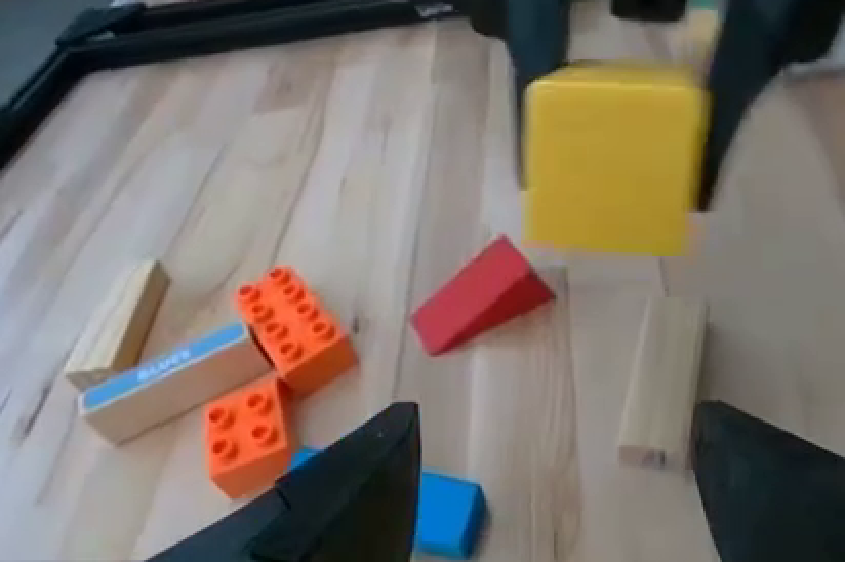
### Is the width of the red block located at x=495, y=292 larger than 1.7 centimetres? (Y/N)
Y

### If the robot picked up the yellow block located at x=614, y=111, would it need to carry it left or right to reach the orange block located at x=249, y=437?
left

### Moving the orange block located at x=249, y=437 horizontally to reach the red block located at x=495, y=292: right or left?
right

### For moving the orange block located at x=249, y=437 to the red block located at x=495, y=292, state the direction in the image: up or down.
up

